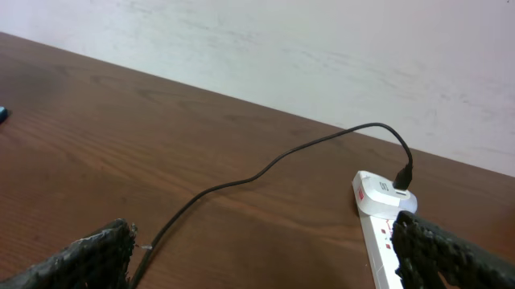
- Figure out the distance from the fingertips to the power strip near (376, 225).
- 278 mm.
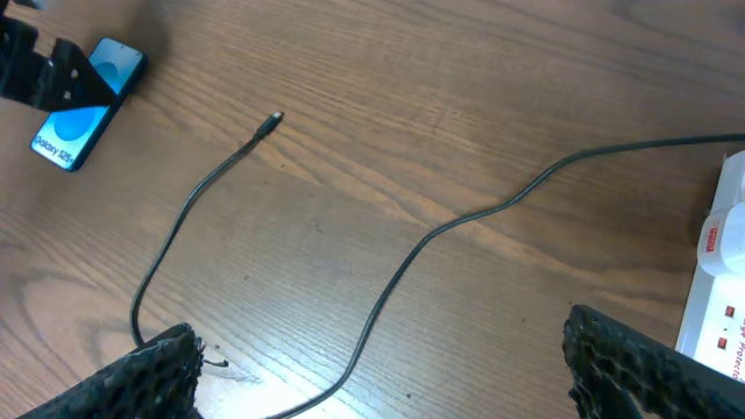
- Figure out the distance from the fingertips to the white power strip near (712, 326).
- 284 mm.
